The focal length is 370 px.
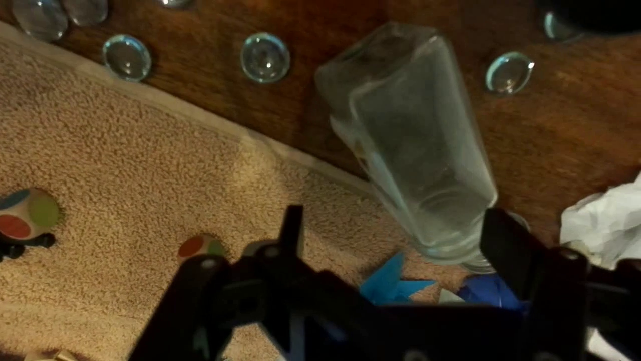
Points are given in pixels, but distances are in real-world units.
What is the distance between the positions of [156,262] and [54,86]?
0.371ft

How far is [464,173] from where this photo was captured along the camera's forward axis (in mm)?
151

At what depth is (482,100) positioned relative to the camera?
0.570 feet

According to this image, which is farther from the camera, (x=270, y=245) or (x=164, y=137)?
(x=164, y=137)

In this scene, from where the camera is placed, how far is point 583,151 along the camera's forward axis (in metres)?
0.193

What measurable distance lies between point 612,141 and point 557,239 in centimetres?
6.7

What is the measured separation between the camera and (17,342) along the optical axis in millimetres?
275

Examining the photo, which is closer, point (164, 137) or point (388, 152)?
point (388, 152)

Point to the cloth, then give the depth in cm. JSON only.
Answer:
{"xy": [124, 176], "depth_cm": 18.9}

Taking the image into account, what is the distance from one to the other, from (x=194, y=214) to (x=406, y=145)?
4.90 inches

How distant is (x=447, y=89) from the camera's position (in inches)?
5.10

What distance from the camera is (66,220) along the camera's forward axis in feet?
0.678

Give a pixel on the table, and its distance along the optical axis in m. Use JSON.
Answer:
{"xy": [561, 140], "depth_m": 0.188}

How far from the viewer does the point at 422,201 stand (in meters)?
0.156

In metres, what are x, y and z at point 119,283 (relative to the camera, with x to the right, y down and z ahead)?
(-0.132, 0.065, 0.238)

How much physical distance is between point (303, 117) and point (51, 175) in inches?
5.28

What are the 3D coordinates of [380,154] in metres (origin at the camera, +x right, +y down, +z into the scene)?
(0.022, -0.011, 0.142)

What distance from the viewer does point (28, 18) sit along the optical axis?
14.7cm

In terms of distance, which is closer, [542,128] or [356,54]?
[356,54]
